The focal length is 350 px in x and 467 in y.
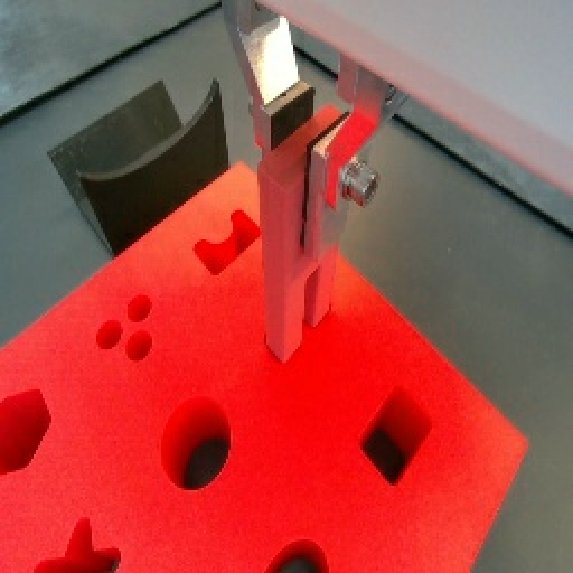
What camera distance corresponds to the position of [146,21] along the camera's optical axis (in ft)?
1.47

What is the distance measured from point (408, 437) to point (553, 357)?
132 millimetres

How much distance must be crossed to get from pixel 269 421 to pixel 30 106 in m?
0.41

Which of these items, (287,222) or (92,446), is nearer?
(287,222)

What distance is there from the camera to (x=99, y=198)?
249 mm

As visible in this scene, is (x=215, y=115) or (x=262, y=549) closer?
(x=262, y=549)

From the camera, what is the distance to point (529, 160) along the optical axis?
0.06 metres

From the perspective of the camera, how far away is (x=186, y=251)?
23.2 centimetres

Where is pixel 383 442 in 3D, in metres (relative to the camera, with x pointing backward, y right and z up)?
(-0.222, 0.066, -0.073)

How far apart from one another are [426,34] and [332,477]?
14.8cm

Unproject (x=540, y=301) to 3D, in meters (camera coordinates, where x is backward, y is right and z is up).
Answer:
(-0.269, 0.202, -0.007)

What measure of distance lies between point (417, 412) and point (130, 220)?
0.23m

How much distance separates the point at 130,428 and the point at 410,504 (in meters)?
0.14

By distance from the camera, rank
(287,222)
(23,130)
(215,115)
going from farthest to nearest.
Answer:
(23,130), (215,115), (287,222)

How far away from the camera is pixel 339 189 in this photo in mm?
107

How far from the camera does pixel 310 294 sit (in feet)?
0.62

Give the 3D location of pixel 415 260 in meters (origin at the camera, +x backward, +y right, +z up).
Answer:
(-0.289, 0.112, 0.017)

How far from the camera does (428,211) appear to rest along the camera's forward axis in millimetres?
313

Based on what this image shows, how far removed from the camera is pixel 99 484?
0.551ft

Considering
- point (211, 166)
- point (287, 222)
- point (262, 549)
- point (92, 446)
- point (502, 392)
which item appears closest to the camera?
point (287, 222)

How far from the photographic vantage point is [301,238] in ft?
0.45

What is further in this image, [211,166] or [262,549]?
[211,166]

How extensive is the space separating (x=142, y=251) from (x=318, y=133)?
153 millimetres
